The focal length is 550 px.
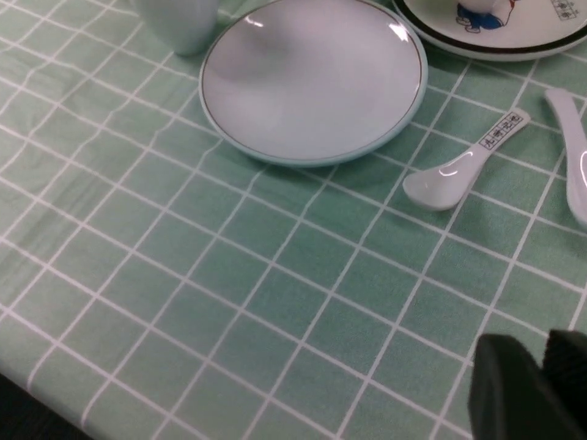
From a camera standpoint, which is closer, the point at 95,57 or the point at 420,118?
the point at 420,118

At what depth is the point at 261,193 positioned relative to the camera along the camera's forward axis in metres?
0.420

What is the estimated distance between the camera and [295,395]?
0.343 metres

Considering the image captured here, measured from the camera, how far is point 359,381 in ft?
1.120

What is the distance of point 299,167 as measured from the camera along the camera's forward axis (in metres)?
0.408

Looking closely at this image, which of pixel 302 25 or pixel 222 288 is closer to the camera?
pixel 222 288

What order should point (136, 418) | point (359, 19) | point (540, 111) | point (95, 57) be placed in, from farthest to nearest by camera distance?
point (95, 57)
point (359, 19)
point (540, 111)
point (136, 418)

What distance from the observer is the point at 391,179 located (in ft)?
1.352

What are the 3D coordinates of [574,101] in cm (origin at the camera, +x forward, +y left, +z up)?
(42.7, -22.0, 9.3)

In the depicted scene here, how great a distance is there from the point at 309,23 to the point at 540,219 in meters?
0.255

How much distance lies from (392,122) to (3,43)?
1.240ft

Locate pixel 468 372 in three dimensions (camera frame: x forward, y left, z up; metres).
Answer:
(0.335, -0.107, -0.094)

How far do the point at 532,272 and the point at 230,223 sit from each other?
0.701 ft

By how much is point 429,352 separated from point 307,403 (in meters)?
0.082

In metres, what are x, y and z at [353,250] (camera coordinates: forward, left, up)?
(0.387, -0.042, -0.022)

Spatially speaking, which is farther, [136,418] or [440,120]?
[440,120]

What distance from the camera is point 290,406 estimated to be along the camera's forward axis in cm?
34.0

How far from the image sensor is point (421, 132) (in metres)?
0.430

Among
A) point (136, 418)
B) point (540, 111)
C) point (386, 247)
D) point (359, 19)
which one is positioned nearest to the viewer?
point (136, 418)

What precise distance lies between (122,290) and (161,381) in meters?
0.074

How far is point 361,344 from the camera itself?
1.156ft

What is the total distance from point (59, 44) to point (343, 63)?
0.877 feet

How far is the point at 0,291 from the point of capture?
408mm
